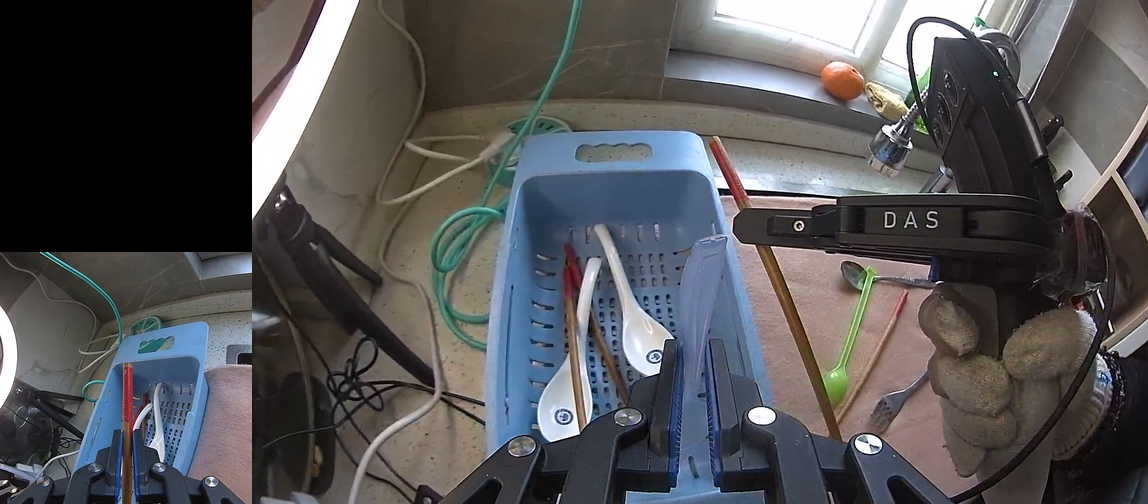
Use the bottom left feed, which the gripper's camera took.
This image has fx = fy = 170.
Find the depth of the red-tipped chopstick at (127, 392). Roughly is fine. Roughly 5 in.
How far away from the viewer does the spot at pixel (84, 379) sit? Roughly is fine. Roughly 20 in.
For the spot at pixel (72, 495) and the basket at (180, 344), whose distance to the camera is larger? The basket at (180, 344).
depth of the spot at pixel (47, 264)
Roughly is fine. Roughly 14 in.
What's the depth to the spot at pixel (188, 425)? Roughly is fine. Roughly 6 in.
Next: the spot at pixel (43, 275) or the spot at pixel (192, 267), which is closer to the camera? The spot at pixel (192, 267).
